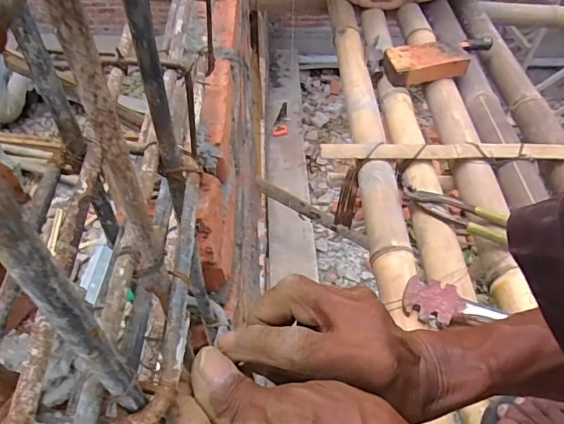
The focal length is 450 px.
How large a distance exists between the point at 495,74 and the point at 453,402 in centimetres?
92.0

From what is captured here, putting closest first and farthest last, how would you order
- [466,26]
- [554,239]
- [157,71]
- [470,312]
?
[554,239], [157,71], [470,312], [466,26]

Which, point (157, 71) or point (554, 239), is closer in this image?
point (554, 239)

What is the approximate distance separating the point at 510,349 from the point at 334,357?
0.493 ft

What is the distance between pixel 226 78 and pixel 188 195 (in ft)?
0.95

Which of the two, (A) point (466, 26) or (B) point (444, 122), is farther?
(A) point (466, 26)

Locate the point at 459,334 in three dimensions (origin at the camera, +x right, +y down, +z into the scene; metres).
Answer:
(0.126, 0.087, 0.319)

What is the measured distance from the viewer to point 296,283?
0.25 m

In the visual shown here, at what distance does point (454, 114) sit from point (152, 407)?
80.4 centimetres

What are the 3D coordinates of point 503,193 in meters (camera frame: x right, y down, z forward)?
(0.368, -0.030, 0.742)

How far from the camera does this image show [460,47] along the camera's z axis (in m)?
0.96

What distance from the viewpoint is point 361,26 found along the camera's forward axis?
1.18 metres

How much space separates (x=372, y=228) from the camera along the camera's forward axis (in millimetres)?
679

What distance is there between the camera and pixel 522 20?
1427 millimetres

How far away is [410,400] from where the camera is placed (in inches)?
10.34

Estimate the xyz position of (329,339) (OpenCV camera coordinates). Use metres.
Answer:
(0.025, 0.066, 0.233)

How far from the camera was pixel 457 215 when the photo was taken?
2.232 feet

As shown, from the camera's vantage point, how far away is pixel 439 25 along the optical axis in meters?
1.11

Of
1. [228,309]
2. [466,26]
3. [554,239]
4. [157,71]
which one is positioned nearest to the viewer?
[554,239]

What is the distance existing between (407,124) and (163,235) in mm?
669

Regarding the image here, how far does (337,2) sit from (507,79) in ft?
1.59

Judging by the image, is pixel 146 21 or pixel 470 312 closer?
pixel 146 21

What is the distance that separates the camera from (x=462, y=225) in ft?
2.19
